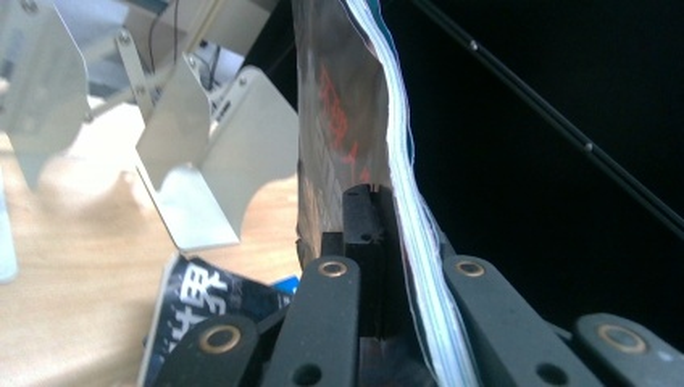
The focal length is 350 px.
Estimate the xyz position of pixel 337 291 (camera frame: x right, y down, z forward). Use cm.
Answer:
(-0.1, 1.8, 6.6)

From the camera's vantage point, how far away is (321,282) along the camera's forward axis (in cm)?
6.8

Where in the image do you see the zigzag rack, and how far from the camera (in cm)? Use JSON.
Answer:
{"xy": [218, 162], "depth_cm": 47.1}

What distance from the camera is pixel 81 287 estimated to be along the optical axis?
0.952 ft

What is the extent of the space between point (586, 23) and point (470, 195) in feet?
1.980

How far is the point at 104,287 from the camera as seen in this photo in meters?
0.302

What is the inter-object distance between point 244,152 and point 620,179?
1065 millimetres

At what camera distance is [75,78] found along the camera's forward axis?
0.253 m

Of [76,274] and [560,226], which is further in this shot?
[560,226]

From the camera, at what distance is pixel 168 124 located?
0.376 meters

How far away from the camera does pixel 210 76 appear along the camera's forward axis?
199.6cm

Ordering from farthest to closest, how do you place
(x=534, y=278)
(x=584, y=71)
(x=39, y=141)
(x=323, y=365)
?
1. (x=534, y=278)
2. (x=584, y=71)
3. (x=39, y=141)
4. (x=323, y=365)

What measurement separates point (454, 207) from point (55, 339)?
116.6 cm

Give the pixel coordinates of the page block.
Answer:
(347,121)

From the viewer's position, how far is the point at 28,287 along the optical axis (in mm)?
266

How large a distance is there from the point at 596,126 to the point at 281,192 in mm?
951

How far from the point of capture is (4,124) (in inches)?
12.17

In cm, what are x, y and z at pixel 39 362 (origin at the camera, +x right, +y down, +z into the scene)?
(-21.0, 11.7, 24.1)

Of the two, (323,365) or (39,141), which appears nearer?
(323,365)
